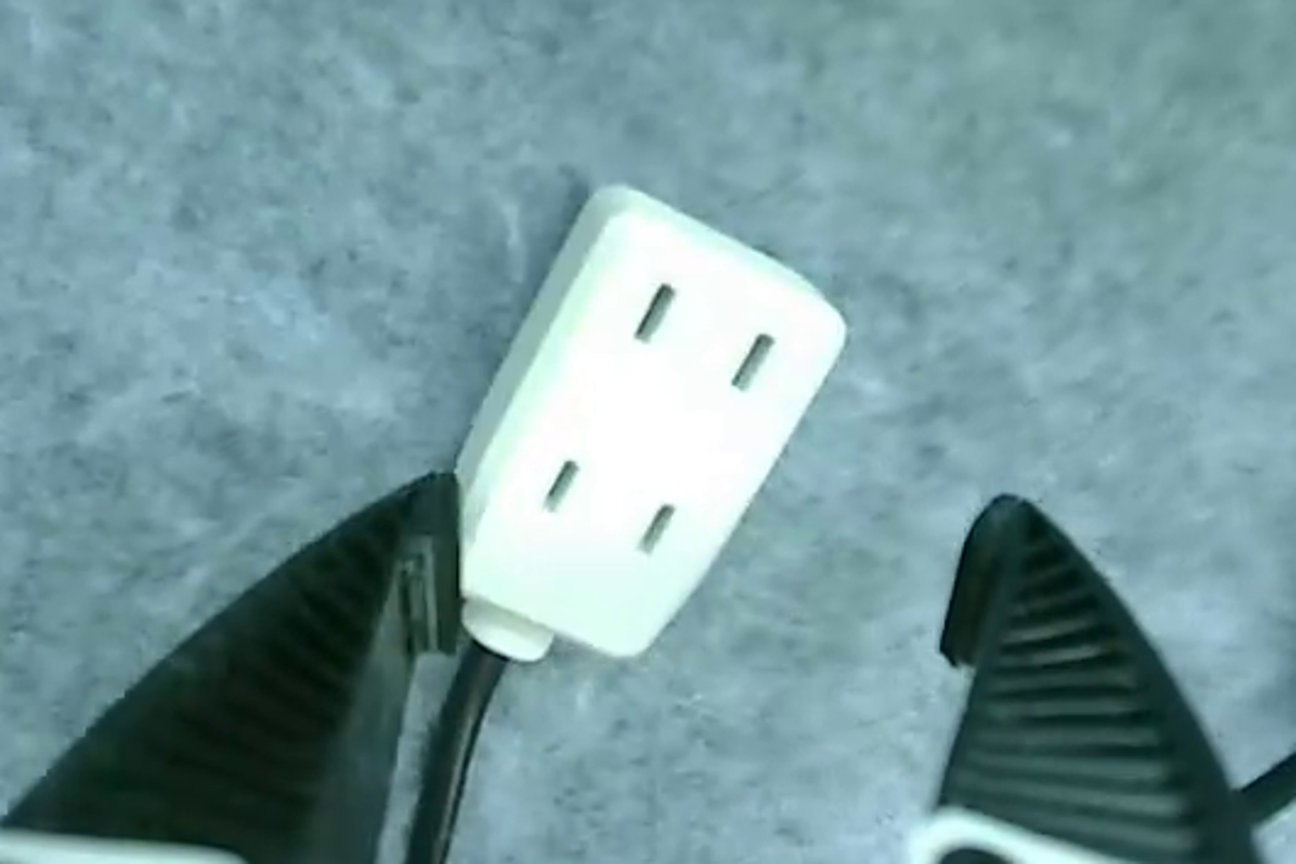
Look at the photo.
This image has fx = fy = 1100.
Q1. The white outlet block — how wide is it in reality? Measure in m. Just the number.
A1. 0.033

